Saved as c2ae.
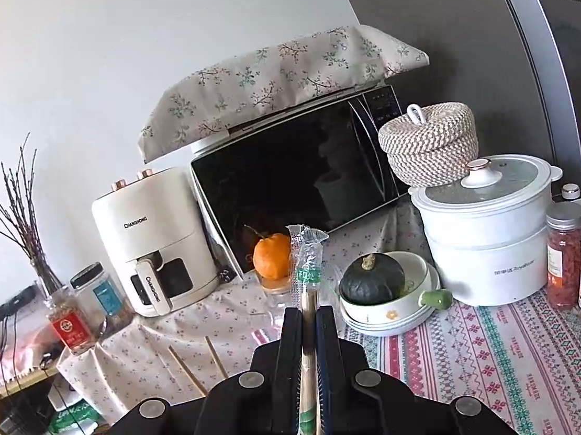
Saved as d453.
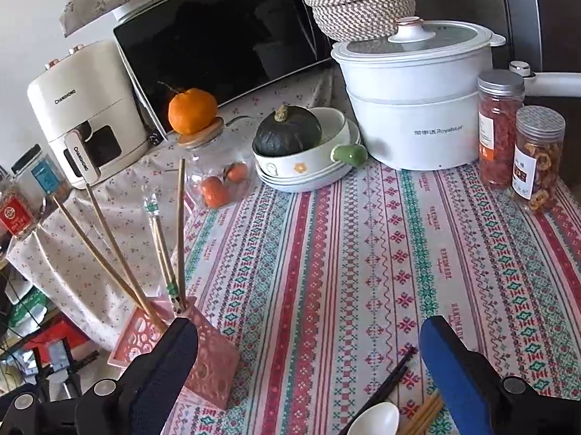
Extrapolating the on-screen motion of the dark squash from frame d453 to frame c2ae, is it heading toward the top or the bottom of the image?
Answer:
the bottom
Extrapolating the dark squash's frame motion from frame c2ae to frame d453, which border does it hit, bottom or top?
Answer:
top
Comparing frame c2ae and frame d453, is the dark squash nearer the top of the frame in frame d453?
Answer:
yes
